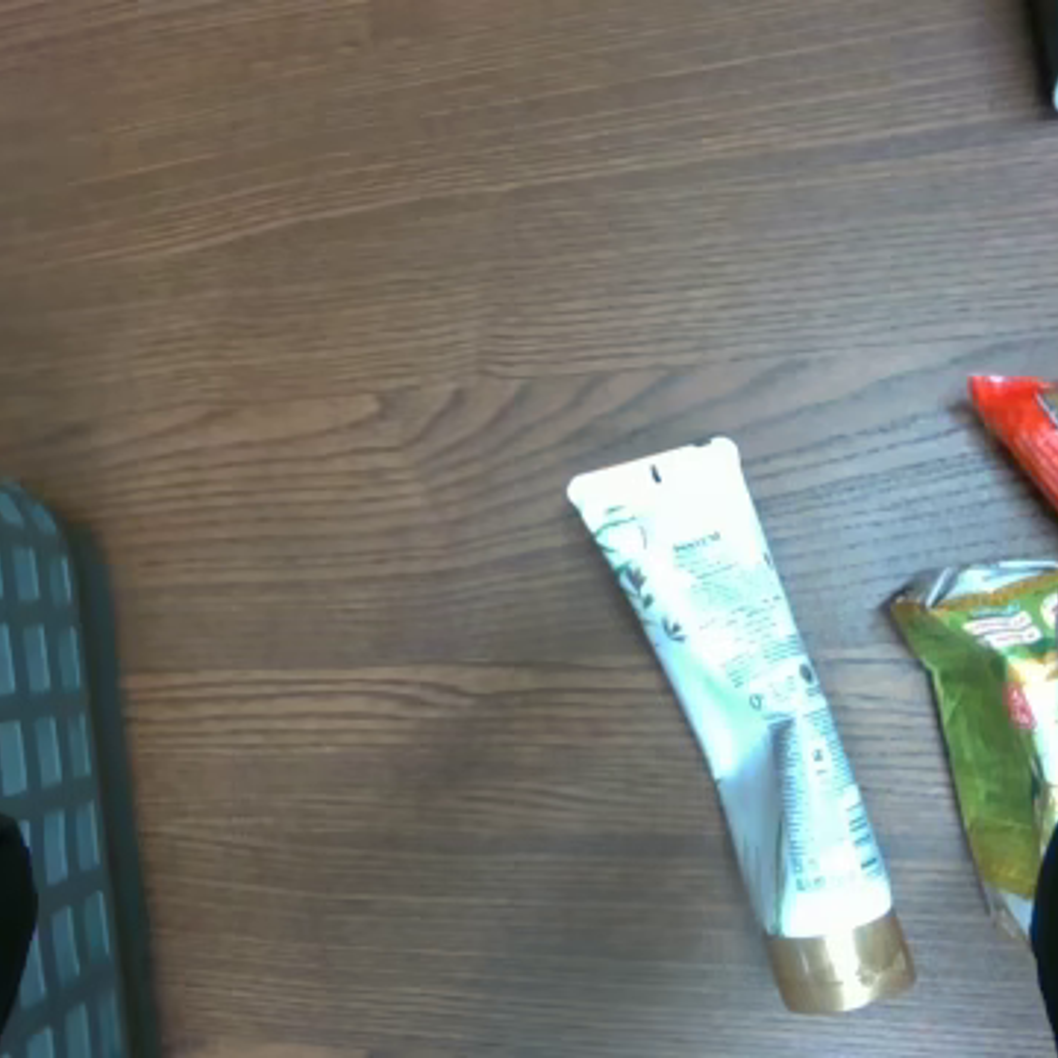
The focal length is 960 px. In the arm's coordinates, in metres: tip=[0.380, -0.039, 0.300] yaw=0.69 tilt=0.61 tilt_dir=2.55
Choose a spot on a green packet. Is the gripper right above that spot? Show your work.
Green packet: pixel (974, 612)
Spot straight below the gripper: (659, 707)
Offset right in the image ≈ 0.109 m
Offset up in the image ≈ 0.037 m
Image right, in the arm's axes = (cos(yaw), sin(yaw)) = (cos(0.69), sin(0.69)) = (0.771, 0.637)
Image up, in the arm's axes = (-sin(yaw), cos(yaw)) = (-0.637, 0.771)
Move = offset right × image right + offset up × image up = 0.109 × (0.771, 0.637) + 0.037 × (-0.637, 0.771) = (0.060, 0.098) m
Target = tip + move = (0.380, -0.039) + (0.060, 0.098) = (0.440, 0.059) m
Distance to move = √(0.060² + 0.098²) = 0.115 m
Lined up (within 0.02 m)? 0.115 ≥ 0.02, so no
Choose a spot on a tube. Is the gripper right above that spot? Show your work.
Tube: pixel (668, 509)
Spot straight below the gripper: (659, 707)
Offset right in the image ≈ 0.006 m
Offset up in the image ≈ 0.078 m
Image right, in the arm's axes = (cos(yaw), sin(yaw)) = (cos(0.69), sin(0.69)) = (0.771, 0.637)
Image up, in the arm's axes = (-sin(yaw), cos(yaw)) = (-0.637, 0.771)
Move = offset right × image right + offset up × image up = 0.006 × (0.771, 0.637) + 0.078 × (-0.637, 0.771) = (-0.045, 0.064) m
Target = tip + move = (0.380, -0.039) + (-0.045, 0.064) = (0.335, 0.025) m
Distance to move = √((-0.045)² + 0.064²) = 0.078 m
Lined up (within 0.02 m)? 0.078 ≥ 0.02, so no
